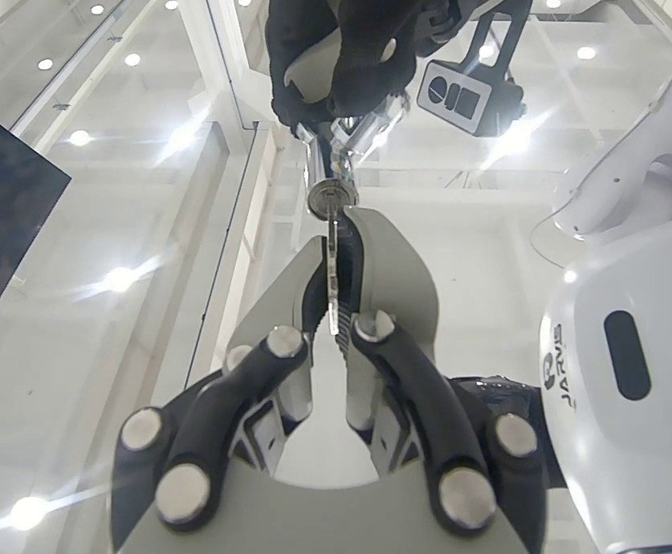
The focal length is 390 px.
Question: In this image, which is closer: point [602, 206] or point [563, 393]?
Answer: point [563, 393]

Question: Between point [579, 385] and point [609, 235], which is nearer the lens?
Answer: point [579, 385]

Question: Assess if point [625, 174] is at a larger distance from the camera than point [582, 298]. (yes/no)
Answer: Yes

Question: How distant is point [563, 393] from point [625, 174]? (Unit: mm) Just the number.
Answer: 268

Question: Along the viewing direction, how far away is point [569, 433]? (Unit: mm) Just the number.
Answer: 340

